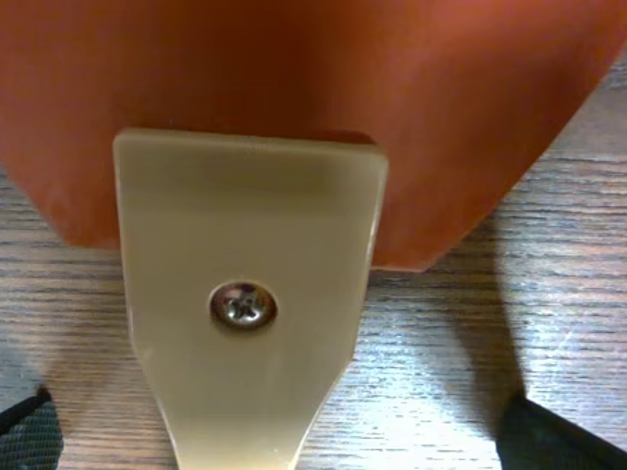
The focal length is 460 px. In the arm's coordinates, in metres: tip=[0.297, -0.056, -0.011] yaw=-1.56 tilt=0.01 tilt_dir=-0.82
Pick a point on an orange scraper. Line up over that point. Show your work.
Orange scraper: at (314, 115)
Where the gripper would land: (273, 420)
Offset right in the image ≈ 0.006 m
Offset up in the image ≈ 0.063 m
Image right, in the arm's axes = (cos(yaw), sin(yaw)) = (cos(-1.56), sin(-1.56)) = (0.011, -1.000)
Image up, in the arm's axes = (-sin(yaw), cos(yaw)) = (1.000, 0.011)
Move = offset right × image right + offset up × image up = 0.006 × (0.011, -1.000) + 0.063 × (1.000, 0.011) = (0.063, -0.005) m
New position = tip + move = (0.297, -0.056) + (0.063, -0.005) = (0.360, -0.061) m
Distance to move = √(0.063² + (-0.005)²) = 0.063 m
Lined up to begin with (within 0.02 m)? 0.063 ≥ 0.02, so no
